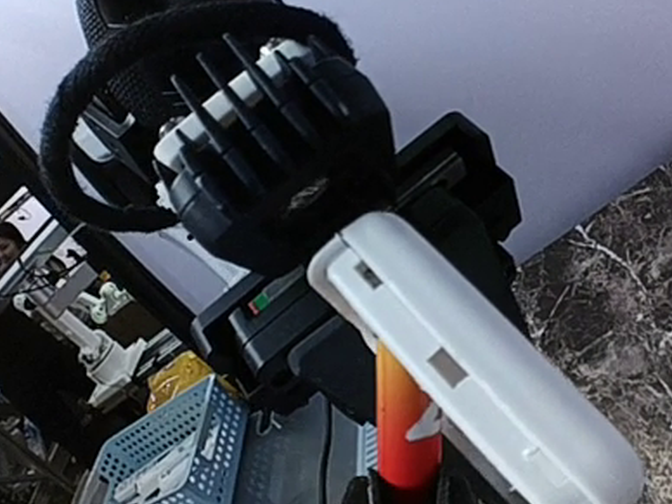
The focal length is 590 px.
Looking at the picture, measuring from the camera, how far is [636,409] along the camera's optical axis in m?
0.414

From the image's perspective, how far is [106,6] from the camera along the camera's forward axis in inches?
6.08

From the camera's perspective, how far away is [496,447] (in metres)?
0.064

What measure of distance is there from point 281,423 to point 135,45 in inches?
28.83

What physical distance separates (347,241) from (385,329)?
14 mm

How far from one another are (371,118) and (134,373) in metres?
1.344

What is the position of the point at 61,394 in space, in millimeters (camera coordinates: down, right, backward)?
(631, -1207, -2380)

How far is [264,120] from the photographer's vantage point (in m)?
0.087

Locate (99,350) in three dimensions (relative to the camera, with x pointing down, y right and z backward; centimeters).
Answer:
(23.3, -54.9, -129.8)

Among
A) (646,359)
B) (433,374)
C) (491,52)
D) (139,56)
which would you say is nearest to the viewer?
(433,374)

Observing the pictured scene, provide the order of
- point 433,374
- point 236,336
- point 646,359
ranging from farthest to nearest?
point 646,359 > point 236,336 > point 433,374

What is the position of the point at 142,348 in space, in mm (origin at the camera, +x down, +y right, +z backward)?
(237, -468, -1380)

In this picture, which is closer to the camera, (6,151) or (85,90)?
(85,90)

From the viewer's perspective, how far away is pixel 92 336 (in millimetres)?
1291

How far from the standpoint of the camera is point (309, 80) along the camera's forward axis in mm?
85

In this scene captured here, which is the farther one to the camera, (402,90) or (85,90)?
(402,90)

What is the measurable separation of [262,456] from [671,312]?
1.715 feet

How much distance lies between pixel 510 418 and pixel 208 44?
0.251 feet

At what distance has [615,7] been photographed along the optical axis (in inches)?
22.00

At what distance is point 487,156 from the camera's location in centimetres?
16.9

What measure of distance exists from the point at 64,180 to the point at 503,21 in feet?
1.872

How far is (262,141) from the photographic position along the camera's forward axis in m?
0.085

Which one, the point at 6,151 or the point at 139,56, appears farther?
the point at 6,151
